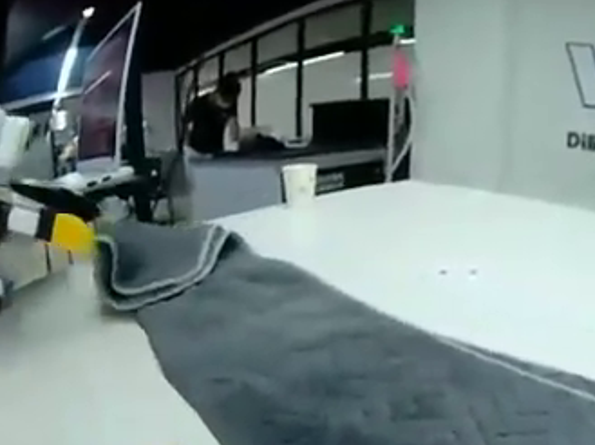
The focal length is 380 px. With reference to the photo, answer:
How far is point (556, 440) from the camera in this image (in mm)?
142

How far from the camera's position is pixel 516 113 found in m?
2.213

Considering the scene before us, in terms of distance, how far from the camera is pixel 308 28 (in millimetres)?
4101

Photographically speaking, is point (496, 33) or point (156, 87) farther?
point (156, 87)

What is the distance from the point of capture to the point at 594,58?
68.69 inches

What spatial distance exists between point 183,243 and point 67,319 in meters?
0.167

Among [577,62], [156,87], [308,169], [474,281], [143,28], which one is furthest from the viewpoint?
[156,87]

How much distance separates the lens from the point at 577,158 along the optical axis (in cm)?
195.8

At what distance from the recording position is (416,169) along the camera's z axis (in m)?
2.744

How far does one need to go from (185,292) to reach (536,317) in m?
0.341

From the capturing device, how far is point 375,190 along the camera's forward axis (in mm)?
942

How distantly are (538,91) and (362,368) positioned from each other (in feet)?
8.427

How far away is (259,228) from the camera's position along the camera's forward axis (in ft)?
2.135

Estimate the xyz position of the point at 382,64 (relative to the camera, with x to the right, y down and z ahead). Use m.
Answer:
(0.745, -1.589, 3.514)

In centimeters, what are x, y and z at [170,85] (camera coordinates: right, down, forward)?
(-213.0, -221.9, 571.5)

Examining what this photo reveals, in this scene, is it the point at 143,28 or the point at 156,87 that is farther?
the point at 156,87

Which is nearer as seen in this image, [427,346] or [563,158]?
[427,346]

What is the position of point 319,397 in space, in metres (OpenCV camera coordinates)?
(0.010, 0.103, 0.212)

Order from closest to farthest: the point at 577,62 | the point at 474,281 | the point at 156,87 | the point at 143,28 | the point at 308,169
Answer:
the point at 474,281, the point at 143,28, the point at 308,169, the point at 577,62, the point at 156,87

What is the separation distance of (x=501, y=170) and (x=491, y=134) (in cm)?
26.2

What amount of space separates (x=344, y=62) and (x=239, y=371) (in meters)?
4.053

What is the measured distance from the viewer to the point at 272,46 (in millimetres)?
4569

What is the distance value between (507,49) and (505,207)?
2016 mm
